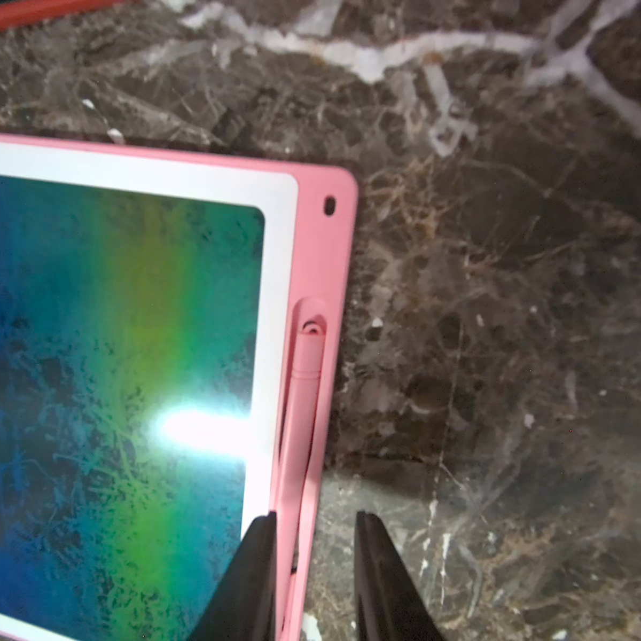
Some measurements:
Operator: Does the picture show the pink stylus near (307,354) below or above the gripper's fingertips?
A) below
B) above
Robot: B
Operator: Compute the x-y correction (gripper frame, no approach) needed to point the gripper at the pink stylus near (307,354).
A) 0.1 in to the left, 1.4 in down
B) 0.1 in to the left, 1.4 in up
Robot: B
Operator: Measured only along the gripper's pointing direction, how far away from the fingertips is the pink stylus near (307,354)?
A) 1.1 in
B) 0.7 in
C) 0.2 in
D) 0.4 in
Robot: A
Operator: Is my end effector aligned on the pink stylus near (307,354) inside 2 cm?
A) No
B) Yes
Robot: A
